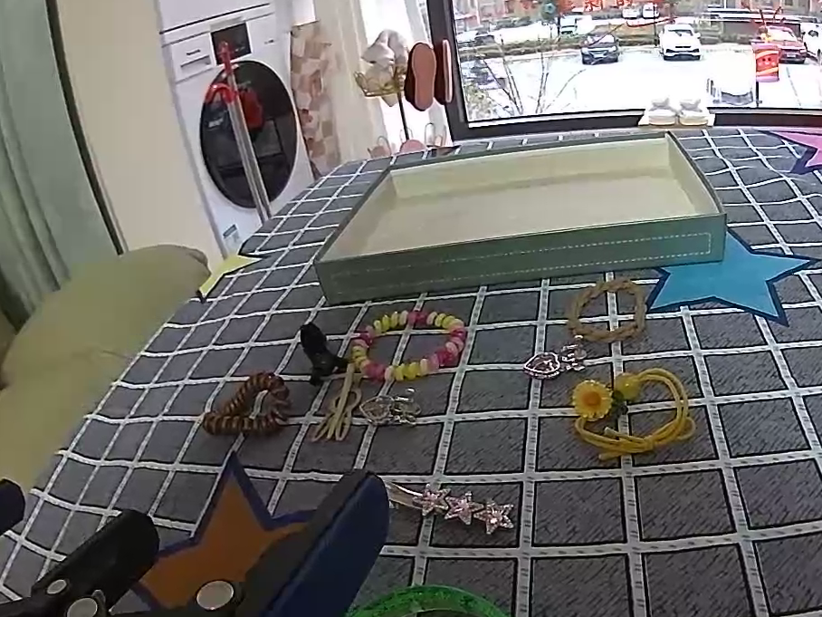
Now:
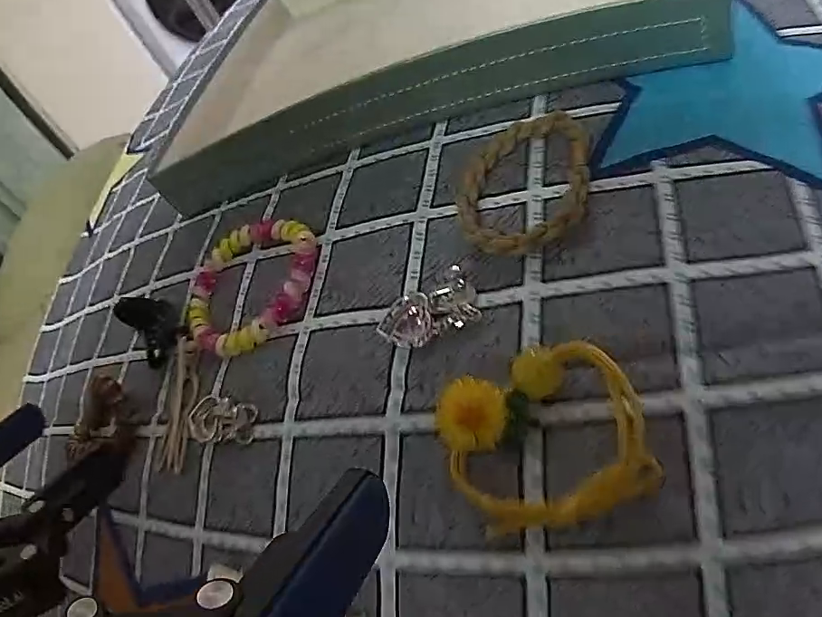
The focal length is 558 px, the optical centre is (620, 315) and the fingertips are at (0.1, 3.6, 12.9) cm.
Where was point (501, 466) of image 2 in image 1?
[605, 427]
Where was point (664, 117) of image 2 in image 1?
[685, 287]
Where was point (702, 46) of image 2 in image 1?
[707, 250]
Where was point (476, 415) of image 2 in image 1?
[596, 400]
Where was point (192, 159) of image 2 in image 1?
[348, 261]
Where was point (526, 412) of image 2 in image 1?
[620, 404]
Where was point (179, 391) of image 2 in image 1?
[343, 397]
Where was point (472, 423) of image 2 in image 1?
[593, 404]
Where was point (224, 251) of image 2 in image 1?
[384, 324]
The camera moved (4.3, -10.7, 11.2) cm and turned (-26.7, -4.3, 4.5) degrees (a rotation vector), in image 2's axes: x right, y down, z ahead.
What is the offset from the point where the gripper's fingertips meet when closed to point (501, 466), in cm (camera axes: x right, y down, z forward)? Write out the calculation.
In image 1: (605, 427)
Lens distortion: small
Without the rotation = (605, 427) rotated by (26.7, 4.3, -4.5) degrees = (646, 161)
Shift in y = 161 - 466 = -305 px
Pixels from centre = 161 - 315 = -154 px
Depth = (focal length * move down - pixels from centre * move ahead) / shift = (558 * (-10.7) - (-154) * 11.2) / (-305) = (-5970.6 - (-1724.8)) / (-305) = -4245.8 / (-305) = 13.9 cm
Right of the camera ≈ -3.1 cm
Down from the camera ≈ 3.9 cm
From the fingertips = (right, down, depth) - fingertips = (-3.1, 3.9, 13.9) - (0.1, 3.6, 12.9) = (-3.2, 0.3, 1.0) cm
Between the fingers? maybe
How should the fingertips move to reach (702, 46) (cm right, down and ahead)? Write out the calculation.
In image 1: (707, 250)
Lens distortion: too large to triangulate
Depth ≈ 19.9 cm
Right of the camera ≈ 3.2 cm
Down from the camera ≈ -10.5 cm
From the fingertips = (right, down, depth) - fingertips = (3.2, -10.5, 19.9) - (0.1, 3.6, 12.9) = (3.1, -14.1, 7.0) cm
Between the fingers? no
